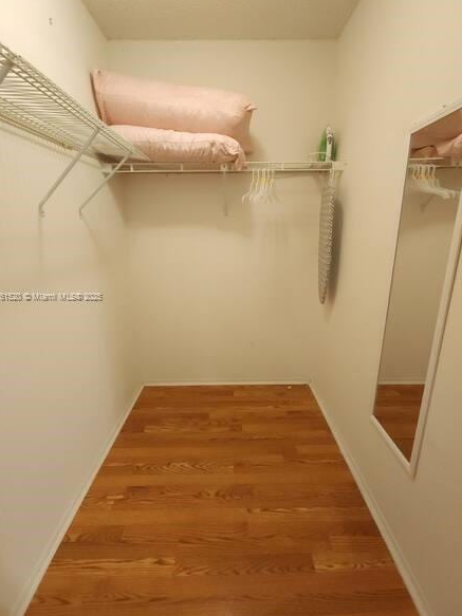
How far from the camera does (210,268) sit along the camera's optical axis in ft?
7.17

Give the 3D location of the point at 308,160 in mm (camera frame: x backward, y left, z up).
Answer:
(-1940, -553, 1070)

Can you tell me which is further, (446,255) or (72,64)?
(72,64)

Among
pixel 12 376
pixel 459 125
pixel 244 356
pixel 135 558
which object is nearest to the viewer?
pixel 459 125

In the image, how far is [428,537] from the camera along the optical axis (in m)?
1.03

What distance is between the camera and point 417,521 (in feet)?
3.60

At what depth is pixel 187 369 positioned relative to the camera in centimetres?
245

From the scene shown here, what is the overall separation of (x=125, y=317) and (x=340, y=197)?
175 cm

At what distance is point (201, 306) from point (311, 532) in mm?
1547

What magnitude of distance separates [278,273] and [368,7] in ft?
5.08

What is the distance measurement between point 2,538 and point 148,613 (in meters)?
0.59

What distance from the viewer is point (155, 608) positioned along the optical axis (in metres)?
1.09

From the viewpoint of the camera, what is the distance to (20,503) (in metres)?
1.07

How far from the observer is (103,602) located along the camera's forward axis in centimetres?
111

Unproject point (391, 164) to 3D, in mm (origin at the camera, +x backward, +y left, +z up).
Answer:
(-1206, -718, 647)

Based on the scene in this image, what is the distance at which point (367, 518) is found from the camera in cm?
138

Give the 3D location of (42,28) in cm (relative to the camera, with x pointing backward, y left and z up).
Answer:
(-113, 80, 119)

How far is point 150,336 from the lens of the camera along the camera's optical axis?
7.74 feet

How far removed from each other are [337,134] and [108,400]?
232 cm

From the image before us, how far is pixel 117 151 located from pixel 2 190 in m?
0.80

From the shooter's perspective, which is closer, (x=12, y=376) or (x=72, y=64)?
(x=12, y=376)

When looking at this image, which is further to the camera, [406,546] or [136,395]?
[136,395]

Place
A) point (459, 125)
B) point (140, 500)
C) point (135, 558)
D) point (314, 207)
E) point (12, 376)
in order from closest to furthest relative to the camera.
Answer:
1. point (459, 125)
2. point (12, 376)
3. point (135, 558)
4. point (140, 500)
5. point (314, 207)
